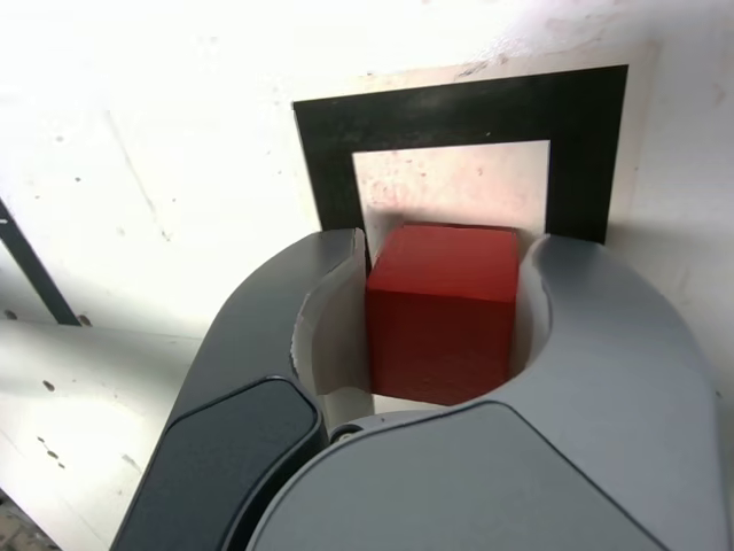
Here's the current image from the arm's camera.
Which one is more in the foreground, the red cube @ x=442, y=310 or pixel x=210, y=367? -> Pixel x=210, y=367.
Tell me the distance between pixel x=574, y=94 and the red cube @ x=442, y=310. (Unit: cm) -> Approximately 6.9 cm.
Depth check: is pixel x=599, y=203 in front of pixel x=716, y=78 from the camera's point of view? -> Nope.
Say whether pixel x=39, y=176 is located less than 40 cm from the camera that shot this. -> Yep.
